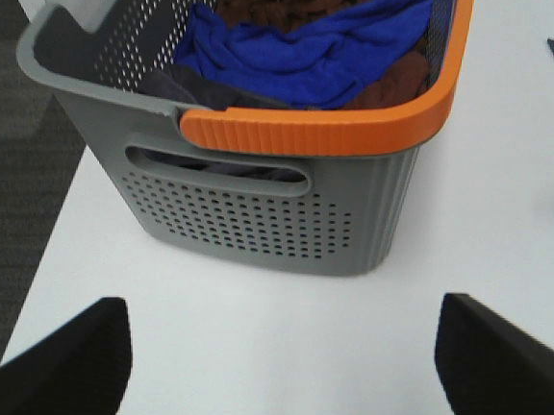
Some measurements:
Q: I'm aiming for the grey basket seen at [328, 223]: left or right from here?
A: Right
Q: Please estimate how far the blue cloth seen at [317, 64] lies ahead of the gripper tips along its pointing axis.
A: Roughly 16.5 inches
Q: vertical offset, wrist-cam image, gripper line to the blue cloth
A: Up: 1.3 inches
